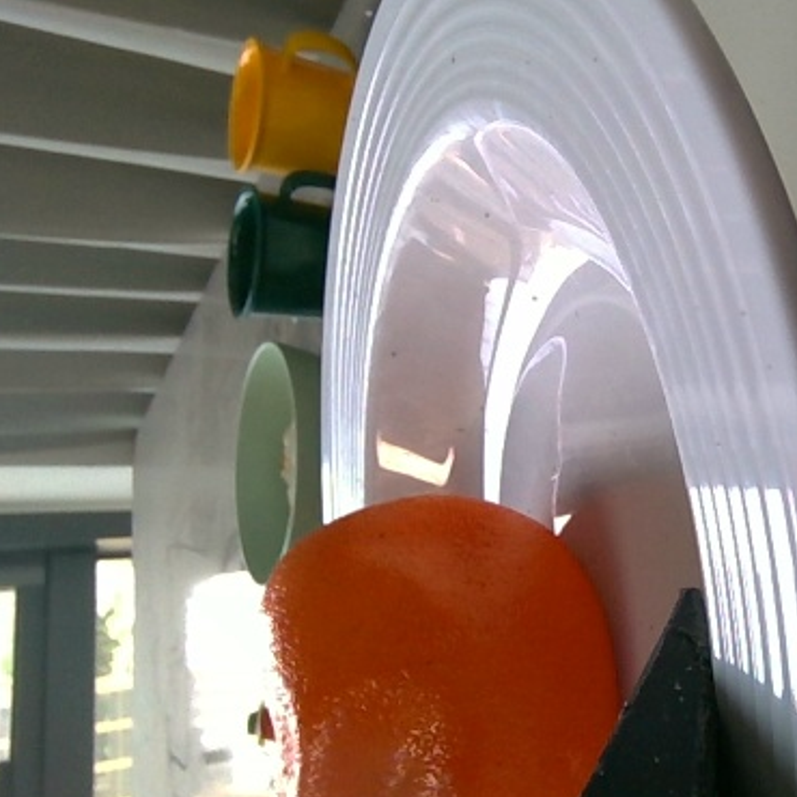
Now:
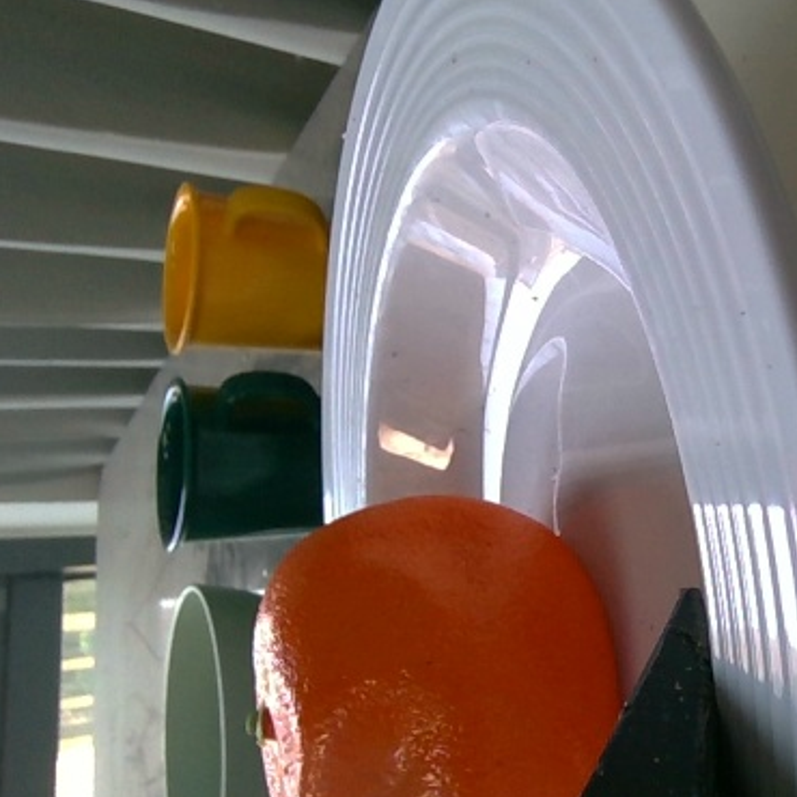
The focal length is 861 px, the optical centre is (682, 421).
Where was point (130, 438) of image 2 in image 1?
[165, 393]
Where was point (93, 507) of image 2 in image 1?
[128, 477]
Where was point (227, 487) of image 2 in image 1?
[287, 267]
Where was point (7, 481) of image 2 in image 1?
[50, 445]
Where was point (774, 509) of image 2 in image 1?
moved
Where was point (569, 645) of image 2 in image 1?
moved
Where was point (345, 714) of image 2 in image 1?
moved
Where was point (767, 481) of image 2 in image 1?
moved
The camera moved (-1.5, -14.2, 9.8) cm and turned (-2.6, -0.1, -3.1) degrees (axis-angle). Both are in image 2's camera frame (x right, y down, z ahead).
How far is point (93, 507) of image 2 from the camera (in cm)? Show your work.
In image 1: (128, 477)
Lens distortion: too large to triangulate
Depth by eye: about 119.3 cm
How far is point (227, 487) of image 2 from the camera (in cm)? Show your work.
In image 1: (287, 267)
Lens distortion: small
Without the rotation = (287, 267) rotated by (2.6, 0.1, 3.1) degrees = (295, 205)
Parallax in y = 205 - 487 = -282 px
Pixels from centre = 205 - 421 = -216 px
Depth = (focal length * move down - pixels from centre * move ahead) / parallax = (861 * (-14.2) - (-216) * 9.8) / (-282) = (-12226.2 - (-2116.8)) / (-282) = -10109.4 / (-282) = 35.8 cm
